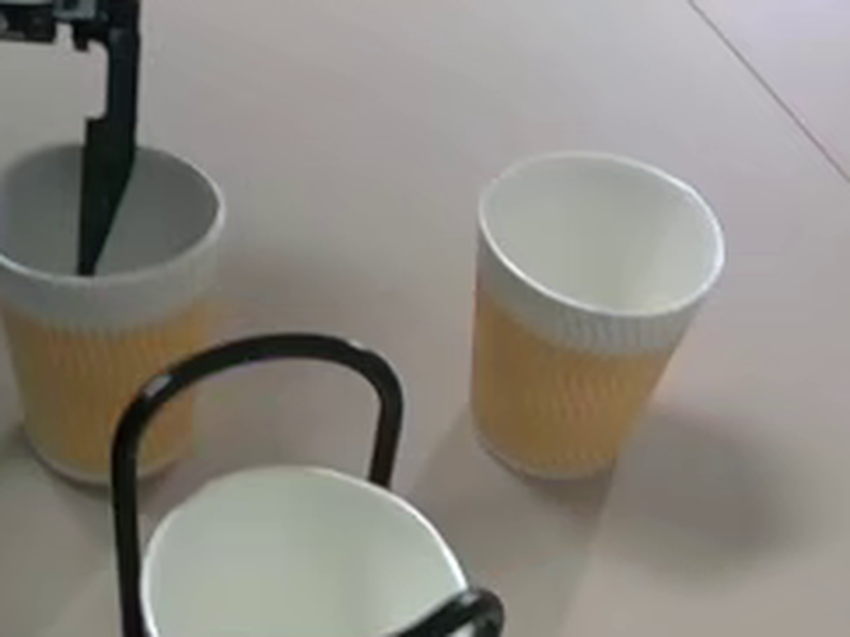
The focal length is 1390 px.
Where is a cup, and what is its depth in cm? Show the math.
Position in the image: (599, 246)
Endpoints: (590, 472), (604, 154)
Span in the image = sqrt((604 - 590)**2 + (472 - 154)**2) = 318 px
Physical span ~ 10.0 cm
Depth = focal length * physical span / span in the image = 1390 * 10.0 / 318 = 43.7 cm
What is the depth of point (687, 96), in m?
0.577
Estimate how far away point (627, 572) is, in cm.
42.2
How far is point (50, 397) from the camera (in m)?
0.411
